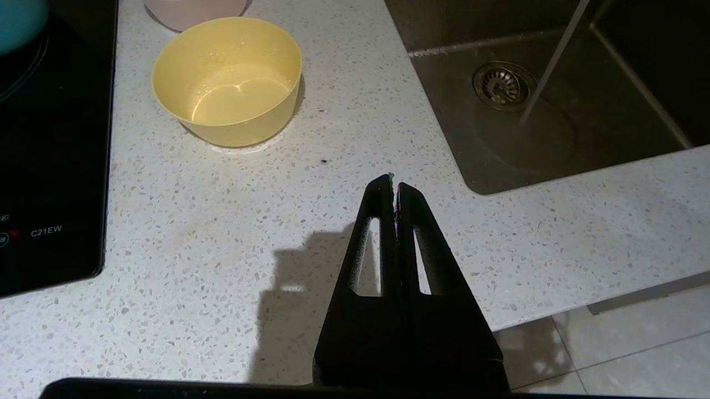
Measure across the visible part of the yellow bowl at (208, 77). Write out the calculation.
Actual size ≈ 12.5 cm
Opposite edges: (153, 68), (297, 92)
Size in the image = √((297 − 153)² + (92 − 68)²) = 146 px
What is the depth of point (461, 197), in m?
0.301
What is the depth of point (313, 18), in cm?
40.7
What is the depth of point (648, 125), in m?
0.629
